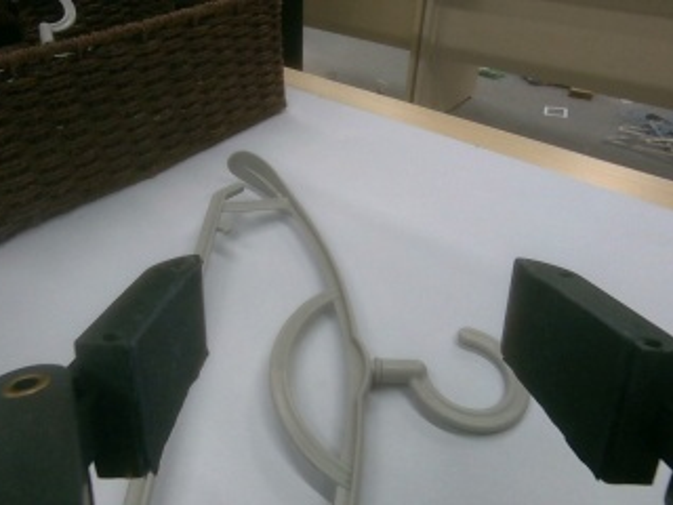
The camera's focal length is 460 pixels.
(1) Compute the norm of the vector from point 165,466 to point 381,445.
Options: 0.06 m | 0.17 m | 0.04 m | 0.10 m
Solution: 0.10 m
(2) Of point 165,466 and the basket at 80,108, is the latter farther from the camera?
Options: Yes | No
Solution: Yes
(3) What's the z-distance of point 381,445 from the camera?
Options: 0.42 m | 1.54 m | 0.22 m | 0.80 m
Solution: 0.22 m
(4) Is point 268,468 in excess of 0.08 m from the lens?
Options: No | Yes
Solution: Yes
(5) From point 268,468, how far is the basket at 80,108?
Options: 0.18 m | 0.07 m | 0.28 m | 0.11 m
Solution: 0.28 m
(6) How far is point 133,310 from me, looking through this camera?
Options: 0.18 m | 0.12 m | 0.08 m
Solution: 0.08 m
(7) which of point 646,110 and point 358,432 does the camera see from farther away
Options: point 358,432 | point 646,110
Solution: point 646,110
